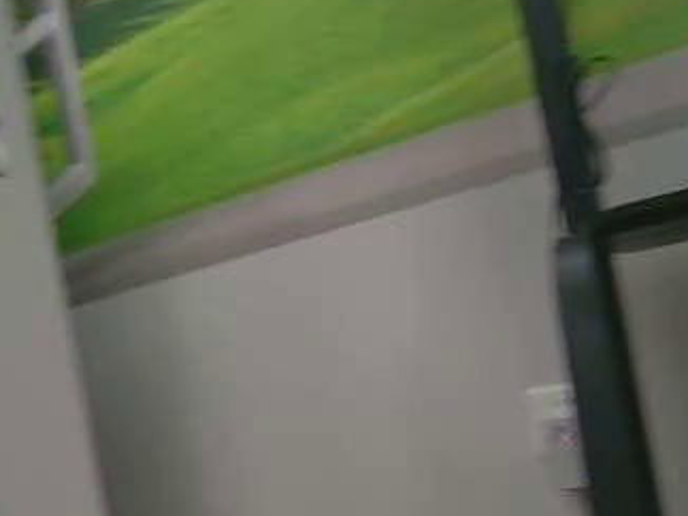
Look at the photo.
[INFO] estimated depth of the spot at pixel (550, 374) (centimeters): 99.3
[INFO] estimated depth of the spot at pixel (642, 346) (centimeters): 95.0
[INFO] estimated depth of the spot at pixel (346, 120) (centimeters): 112.6
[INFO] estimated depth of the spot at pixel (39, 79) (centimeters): 136.9
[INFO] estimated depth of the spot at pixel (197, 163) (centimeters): 123.6
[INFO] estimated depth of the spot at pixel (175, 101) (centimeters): 125.3
